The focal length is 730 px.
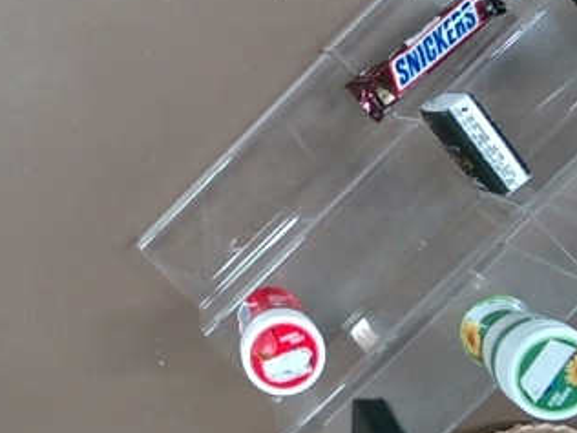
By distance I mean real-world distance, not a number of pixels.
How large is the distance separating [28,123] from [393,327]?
330 millimetres

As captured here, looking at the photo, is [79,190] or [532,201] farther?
[79,190]

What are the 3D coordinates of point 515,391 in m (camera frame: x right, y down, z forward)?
(0.120, 0.093, 0.418)

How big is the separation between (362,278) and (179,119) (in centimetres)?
20.4

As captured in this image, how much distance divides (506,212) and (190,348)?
0.908 feet

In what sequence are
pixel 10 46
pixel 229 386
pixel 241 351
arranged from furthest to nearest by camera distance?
pixel 229 386 → pixel 10 46 → pixel 241 351

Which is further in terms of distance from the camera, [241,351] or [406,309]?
[406,309]

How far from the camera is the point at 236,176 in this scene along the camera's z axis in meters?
0.608

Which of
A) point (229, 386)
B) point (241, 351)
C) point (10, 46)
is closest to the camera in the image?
point (241, 351)

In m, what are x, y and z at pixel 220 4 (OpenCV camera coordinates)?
(-0.056, -0.175, 0.586)

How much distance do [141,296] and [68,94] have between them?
0.182 m

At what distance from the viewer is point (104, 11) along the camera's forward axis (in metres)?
0.573

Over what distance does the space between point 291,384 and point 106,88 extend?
0.954ft

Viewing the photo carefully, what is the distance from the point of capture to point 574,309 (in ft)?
1.763

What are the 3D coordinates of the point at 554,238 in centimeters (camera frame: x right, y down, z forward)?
(18.3, 1.4, 53.9)

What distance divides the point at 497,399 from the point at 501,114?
24.2 centimetres

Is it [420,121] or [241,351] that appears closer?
[241,351]

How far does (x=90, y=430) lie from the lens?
62.5 centimetres

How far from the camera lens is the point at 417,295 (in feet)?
2.057

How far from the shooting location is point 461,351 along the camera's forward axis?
1.812 feet

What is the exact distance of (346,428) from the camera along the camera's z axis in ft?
1.855

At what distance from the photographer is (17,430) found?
24.28 inches

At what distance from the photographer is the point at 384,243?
2.063ft
